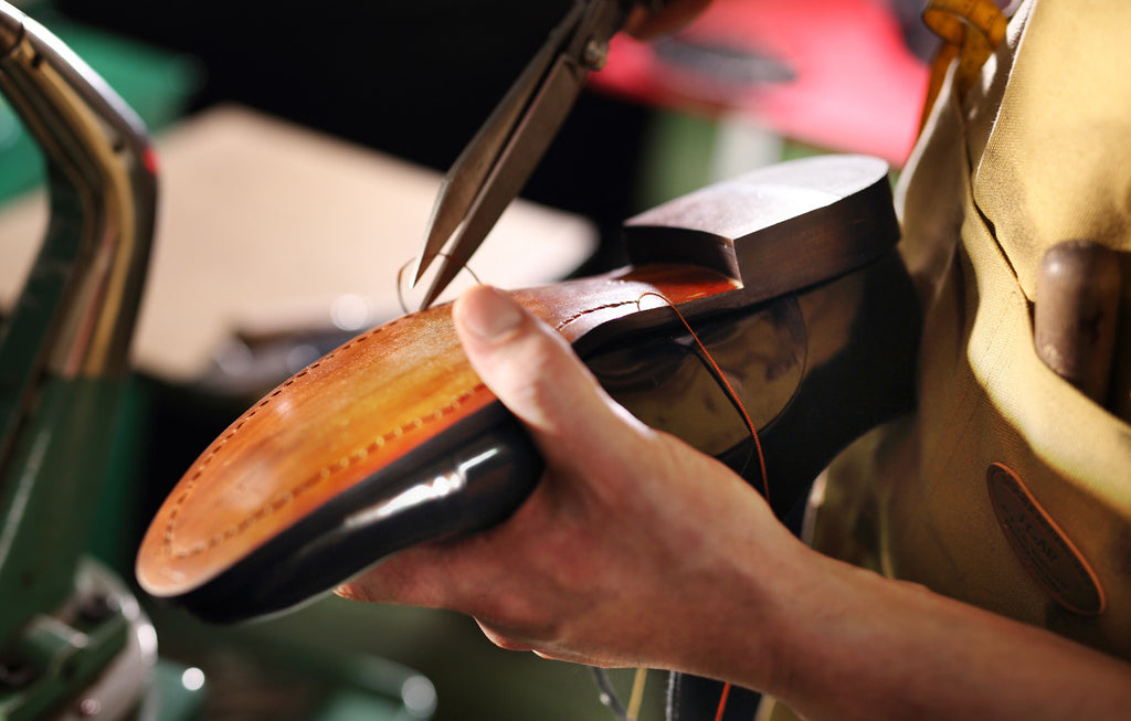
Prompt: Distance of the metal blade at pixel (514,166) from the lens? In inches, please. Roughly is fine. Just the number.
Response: 17

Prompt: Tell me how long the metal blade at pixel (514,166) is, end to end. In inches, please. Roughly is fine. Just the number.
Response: 3

